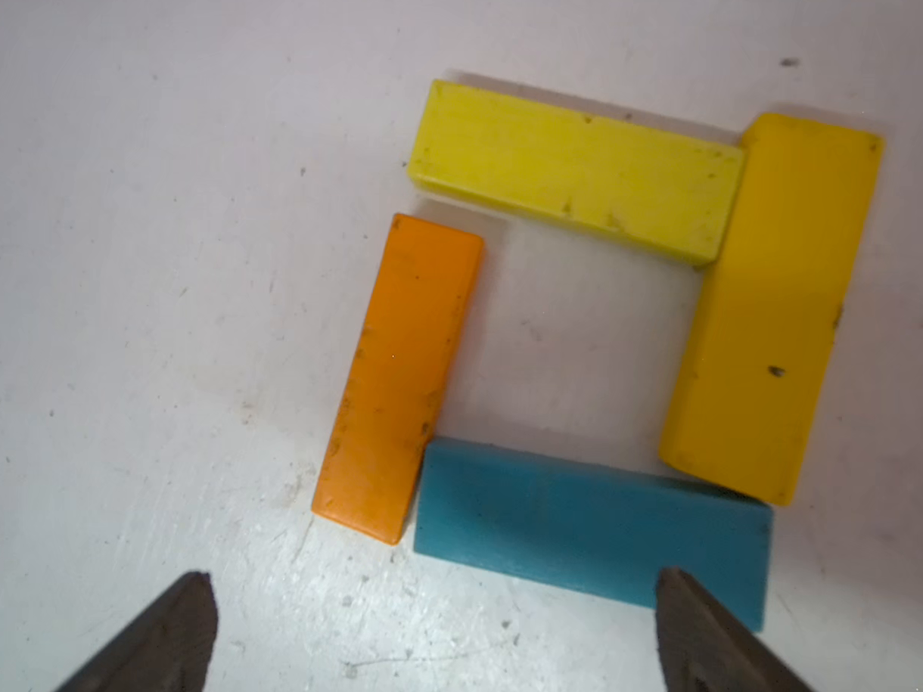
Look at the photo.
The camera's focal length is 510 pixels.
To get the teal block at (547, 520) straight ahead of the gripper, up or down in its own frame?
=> down
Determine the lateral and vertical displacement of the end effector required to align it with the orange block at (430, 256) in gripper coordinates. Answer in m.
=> 0.006 meters left / 0.034 meters up
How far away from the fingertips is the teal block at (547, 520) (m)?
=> 0.051 meters
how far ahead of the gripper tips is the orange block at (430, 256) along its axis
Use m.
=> 0.078 meters
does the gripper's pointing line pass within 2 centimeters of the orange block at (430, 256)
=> no
